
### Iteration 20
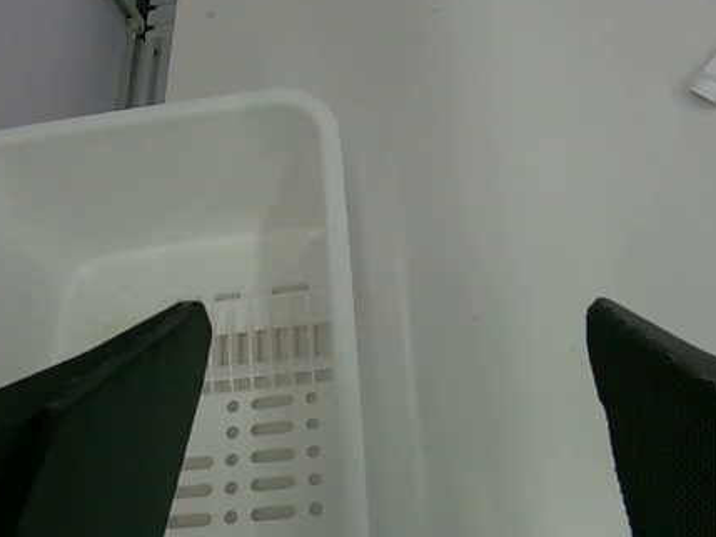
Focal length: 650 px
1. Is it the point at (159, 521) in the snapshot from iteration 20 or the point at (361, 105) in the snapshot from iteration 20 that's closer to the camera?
The point at (159, 521) in the snapshot from iteration 20
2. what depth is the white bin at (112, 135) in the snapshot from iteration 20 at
Roughly 41.5 centimeters

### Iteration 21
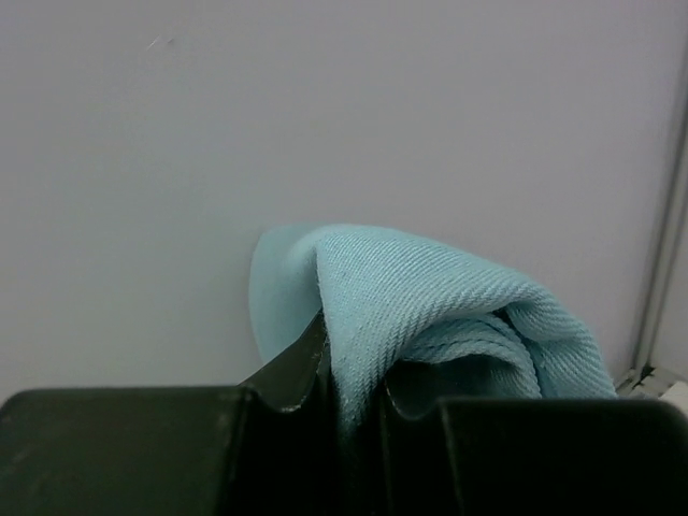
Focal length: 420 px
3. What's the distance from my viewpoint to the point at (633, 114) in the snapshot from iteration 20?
Roughly 54.0 centimeters
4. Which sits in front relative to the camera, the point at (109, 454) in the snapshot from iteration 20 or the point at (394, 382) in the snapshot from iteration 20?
The point at (109, 454) in the snapshot from iteration 20
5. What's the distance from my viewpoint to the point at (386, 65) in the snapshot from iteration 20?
Roughly 60.5 centimeters
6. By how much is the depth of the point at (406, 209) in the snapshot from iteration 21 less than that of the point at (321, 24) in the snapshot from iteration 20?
27.6 centimeters
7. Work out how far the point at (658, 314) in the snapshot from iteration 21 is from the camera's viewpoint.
Roughly 68.4 centimeters
